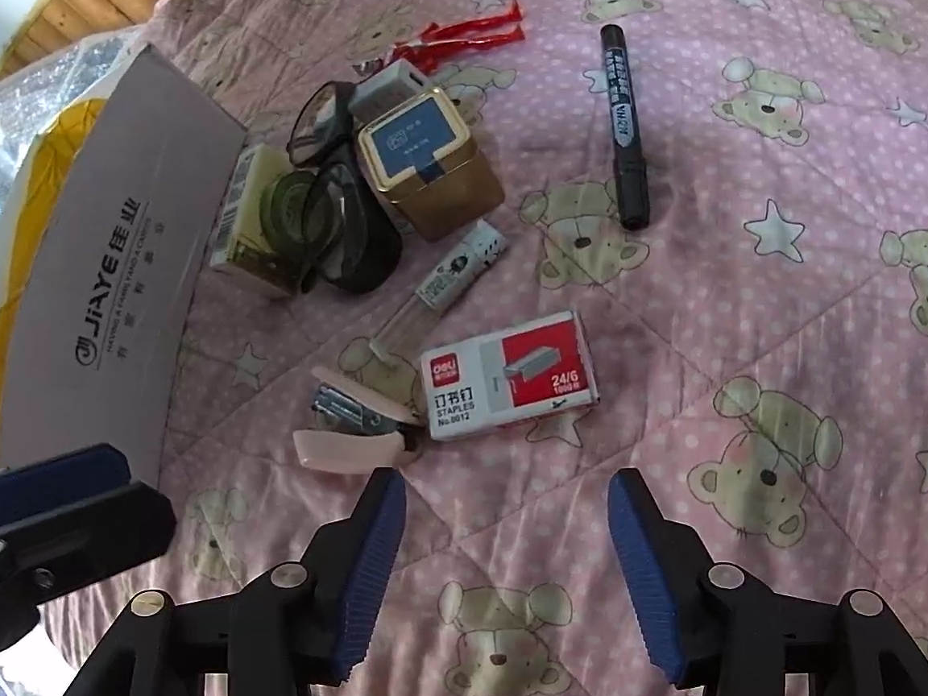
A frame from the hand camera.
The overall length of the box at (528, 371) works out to 7.0 cm.
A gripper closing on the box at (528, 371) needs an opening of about 3.7 cm.
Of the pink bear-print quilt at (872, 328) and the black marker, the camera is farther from the black marker.
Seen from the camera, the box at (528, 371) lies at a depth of 19.4 cm.
